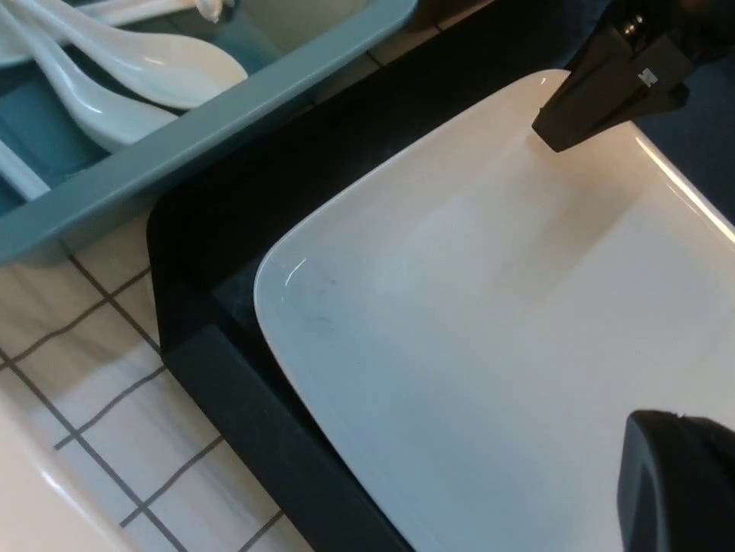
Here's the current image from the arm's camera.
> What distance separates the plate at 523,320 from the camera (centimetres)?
approximately 32.5 cm
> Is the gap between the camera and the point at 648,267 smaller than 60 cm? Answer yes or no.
yes
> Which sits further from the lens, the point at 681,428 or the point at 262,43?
the point at 262,43
